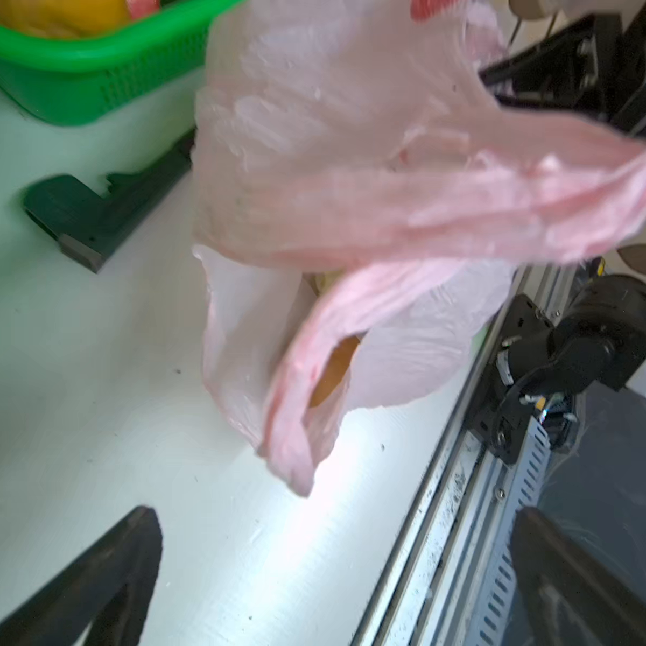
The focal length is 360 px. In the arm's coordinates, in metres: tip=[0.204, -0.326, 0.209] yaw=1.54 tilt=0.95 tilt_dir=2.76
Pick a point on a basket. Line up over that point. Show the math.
Basket: pixel (32, 65)
Going straight down, the gripper lands at: (214, 504)
Gap right in the picture ≈ -0.138 m
Gap up in the picture ≈ 0.209 m
Picture right, in the arm's axes = (cos(yaw), sin(yaw)) = (cos(1.54), sin(1.54)) = (0.031, 1.000)
Picture up, in the arm's axes = (-sin(yaw), cos(yaw)) = (-1.000, 0.031)
Move = gap right × picture right + gap up × picture up = -0.138 × (0.031, 1.000) + 0.209 × (-1.000, 0.031) = (-0.213, -0.132) m
Target = tip + move = (0.204, -0.326) + (-0.213, -0.132) = (-0.009, -0.458) m
Length of the move = √((-0.213)² + (-0.132)²) = 0.251 m
Lined up already (within 0.02 m)? 0.251 ≥ 0.02, so no
